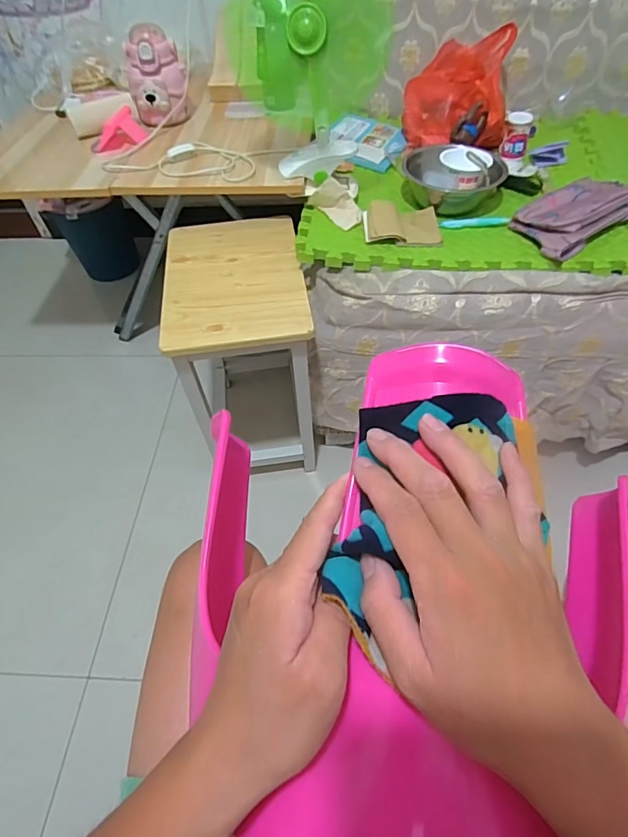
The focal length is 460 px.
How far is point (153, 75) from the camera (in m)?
0.907
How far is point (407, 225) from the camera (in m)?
0.803
